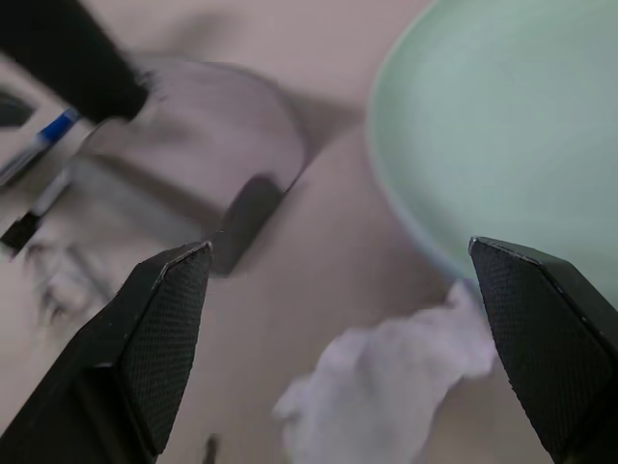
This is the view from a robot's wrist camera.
Prompt: Depth comparison between pixel x=82, y=261 and pixel x=480, y=241: which is farther?
Response: Between pixel x=480, y=241 and pixel x=82, y=261, the one that lies farther from the camera is pixel x=82, y=261.

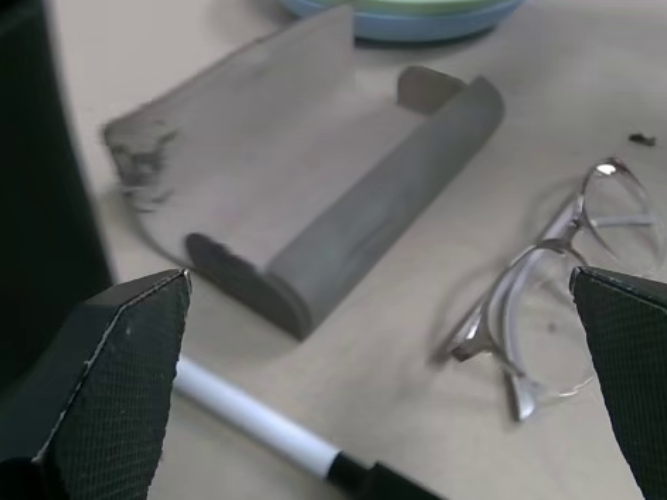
Prompt: Depth comparison between pixel x=173, y=261 and pixel x=334, y=53: which is farther?
Response: Between pixel x=334, y=53 and pixel x=173, y=261, the one that lies farther from the camera is pixel x=334, y=53.

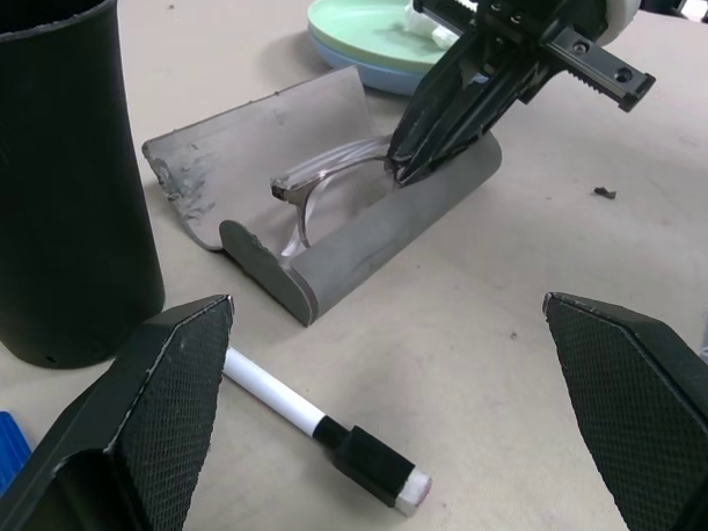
Prompt: Depth comparison between pixel x=683, y=486 and pixel x=535, y=268: which is farther?
Response: Between pixel x=535, y=268 and pixel x=683, y=486, the one that lies farther from the camera is pixel x=535, y=268.

